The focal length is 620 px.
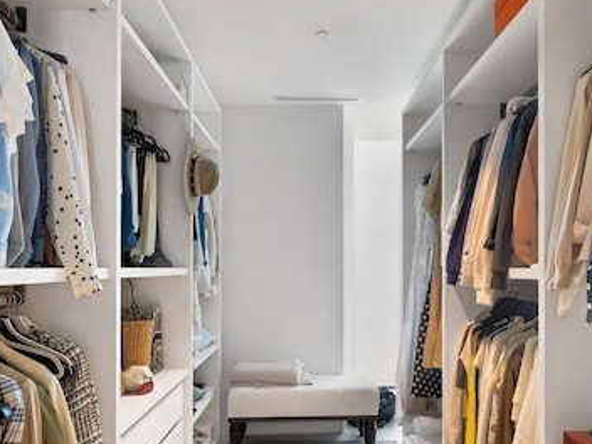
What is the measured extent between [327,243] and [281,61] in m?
1.46

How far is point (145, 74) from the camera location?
8.01 feet

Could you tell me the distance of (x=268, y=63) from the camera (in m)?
3.47

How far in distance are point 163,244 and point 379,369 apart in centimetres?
248

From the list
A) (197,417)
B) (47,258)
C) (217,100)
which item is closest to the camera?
(47,258)

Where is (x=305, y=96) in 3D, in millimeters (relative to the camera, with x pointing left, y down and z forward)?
(-65, -818, 4187)

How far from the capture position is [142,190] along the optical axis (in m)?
2.69

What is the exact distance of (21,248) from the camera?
1.42 metres

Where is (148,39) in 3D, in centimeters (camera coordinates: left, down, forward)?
(65, -80, 287)

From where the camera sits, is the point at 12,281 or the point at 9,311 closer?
the point at 12,281

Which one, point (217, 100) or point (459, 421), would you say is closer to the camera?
point (459, 421)

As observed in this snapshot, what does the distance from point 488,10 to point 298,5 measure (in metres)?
0.77

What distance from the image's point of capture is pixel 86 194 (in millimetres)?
1685

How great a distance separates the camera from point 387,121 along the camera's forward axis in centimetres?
465

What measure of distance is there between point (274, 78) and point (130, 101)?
1.15m

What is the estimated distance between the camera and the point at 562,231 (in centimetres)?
146

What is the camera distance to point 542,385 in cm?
157

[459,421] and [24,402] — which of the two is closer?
[24,402]

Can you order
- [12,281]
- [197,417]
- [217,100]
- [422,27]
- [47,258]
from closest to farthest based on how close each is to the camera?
[12,281]
[47,258]
[422,27]
[197,417]
[217,100]

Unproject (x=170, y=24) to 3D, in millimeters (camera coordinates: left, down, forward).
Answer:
(517, -813, 2680)

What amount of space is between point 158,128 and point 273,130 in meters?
1.56

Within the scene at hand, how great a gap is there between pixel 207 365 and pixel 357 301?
1415mm

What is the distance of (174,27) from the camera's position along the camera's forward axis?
273 cm
